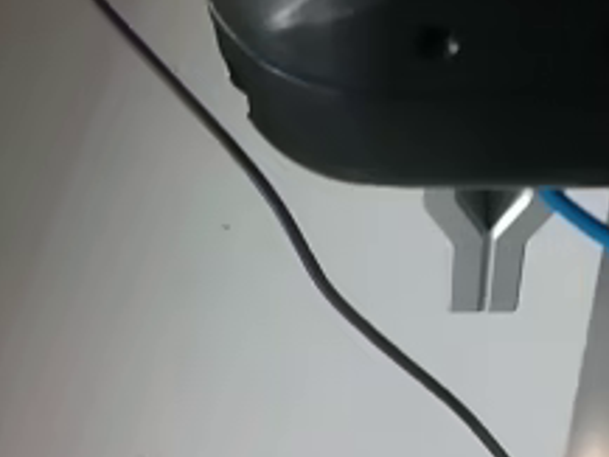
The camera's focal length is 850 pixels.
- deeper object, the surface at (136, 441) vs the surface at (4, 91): the surface at (4, 91)
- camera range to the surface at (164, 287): 1.3 metres
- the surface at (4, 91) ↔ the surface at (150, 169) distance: 0.5 metres
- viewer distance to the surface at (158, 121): 1.4 metres
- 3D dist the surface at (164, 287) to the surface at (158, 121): 0.3 metres
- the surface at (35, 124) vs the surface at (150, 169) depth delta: 0.2 metres
